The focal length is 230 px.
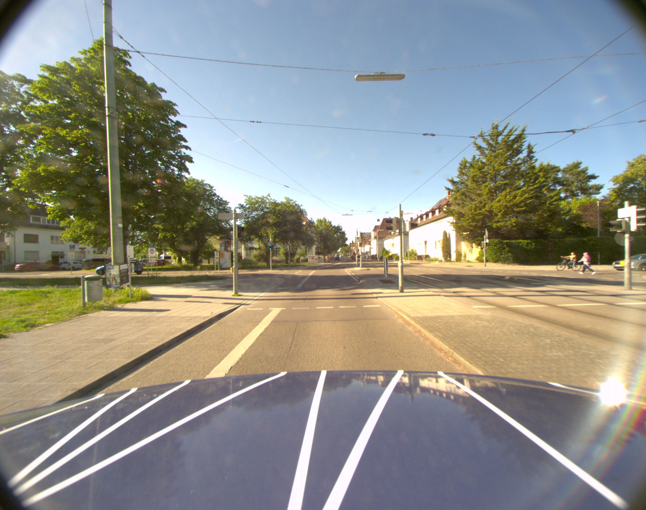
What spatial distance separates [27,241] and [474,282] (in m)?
60.9

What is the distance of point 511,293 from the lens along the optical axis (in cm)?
866

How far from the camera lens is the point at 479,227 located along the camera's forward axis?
87.4 ft

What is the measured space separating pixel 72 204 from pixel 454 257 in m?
39.3

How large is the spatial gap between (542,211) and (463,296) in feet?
78.5

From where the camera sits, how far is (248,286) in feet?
40.6

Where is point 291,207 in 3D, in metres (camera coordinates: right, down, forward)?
(-4.56, -7.01, 31.77)

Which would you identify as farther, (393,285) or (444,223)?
(444,223)

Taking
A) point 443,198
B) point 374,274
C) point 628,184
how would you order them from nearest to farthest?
1. point 374,274
2. point 628,184
3. point 443,198

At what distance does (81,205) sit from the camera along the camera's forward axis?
11.2 metres

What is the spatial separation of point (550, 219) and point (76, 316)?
3738 centimetres

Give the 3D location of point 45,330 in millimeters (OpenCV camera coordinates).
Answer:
(-6283, 1641, 5112)

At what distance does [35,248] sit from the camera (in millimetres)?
37329

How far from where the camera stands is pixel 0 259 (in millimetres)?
33096

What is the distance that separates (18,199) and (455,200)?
133 ft

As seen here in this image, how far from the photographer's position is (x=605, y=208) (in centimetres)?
3371

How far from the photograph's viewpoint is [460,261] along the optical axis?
98.3 feet

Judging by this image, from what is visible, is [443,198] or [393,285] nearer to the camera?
[393,285]

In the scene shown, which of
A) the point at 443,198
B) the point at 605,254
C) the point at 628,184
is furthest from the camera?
the point at 443,198

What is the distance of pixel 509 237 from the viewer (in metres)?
27.5

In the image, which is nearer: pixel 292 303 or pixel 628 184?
pixel 292 303

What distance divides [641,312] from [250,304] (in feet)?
36.7

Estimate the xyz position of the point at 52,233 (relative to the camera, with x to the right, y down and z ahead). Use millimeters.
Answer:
(-47334, -4160, 39487)
